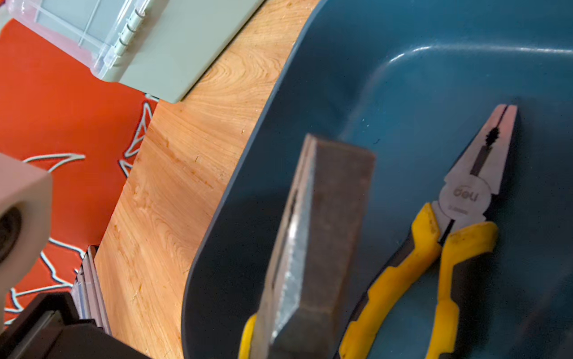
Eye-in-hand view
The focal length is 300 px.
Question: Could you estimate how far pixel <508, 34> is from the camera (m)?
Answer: It's about 0.166 m away.

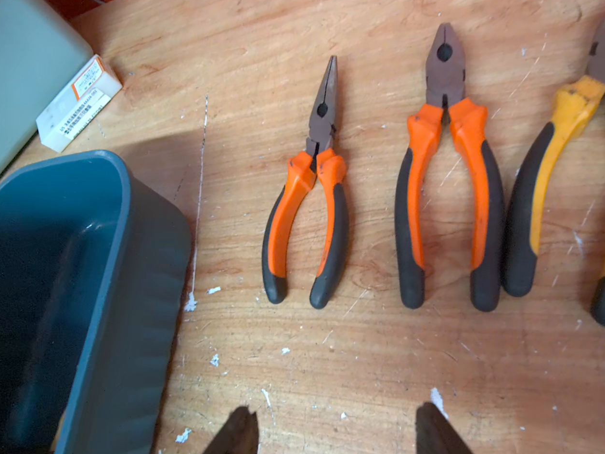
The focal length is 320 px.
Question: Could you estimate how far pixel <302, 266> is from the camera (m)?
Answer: It's about 0.208 m away.

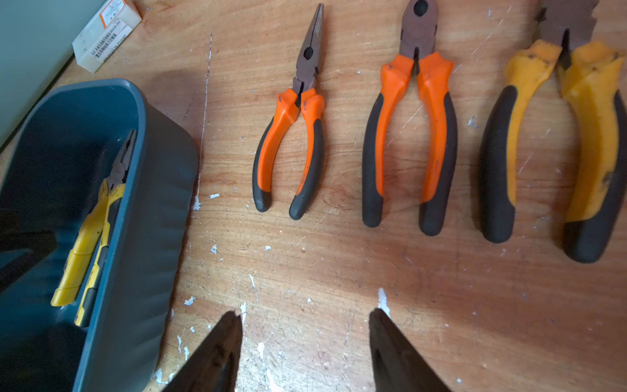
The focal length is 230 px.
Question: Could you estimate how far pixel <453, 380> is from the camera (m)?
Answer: It's about 0.132 m away.

